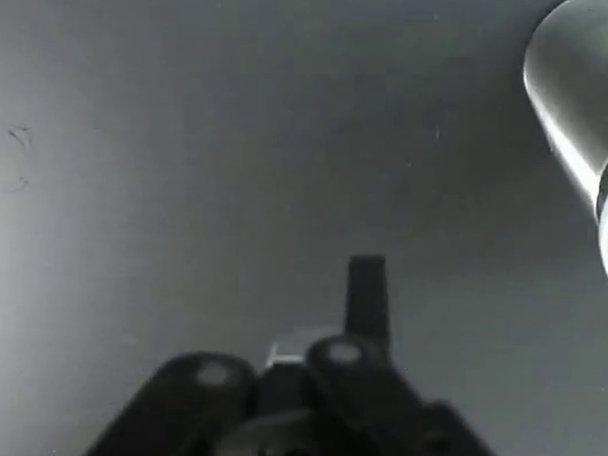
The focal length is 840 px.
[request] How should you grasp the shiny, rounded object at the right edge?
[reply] Gently but firmly, as it looks smooth
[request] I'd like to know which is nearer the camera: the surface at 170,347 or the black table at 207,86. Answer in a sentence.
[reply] Between the surface at 170,347 and the black table at 207,86, the one closer to the camera is the black table at 207,86.
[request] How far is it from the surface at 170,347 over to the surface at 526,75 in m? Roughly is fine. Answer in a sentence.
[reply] The distance of the surface at 170,347 from the surface at 526,75 is about 0.35 m.
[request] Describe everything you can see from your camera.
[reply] A mostly bare, dark grey surface fills the view, with a few small marks and specks on it. Blurry dark gripper parts reach in from the bottom, with a small pale object partly hidden behind them. A smooth, shiny grey object with a rounded end is cut off by the right edge.
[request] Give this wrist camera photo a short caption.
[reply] Dark gripper over a grey surface
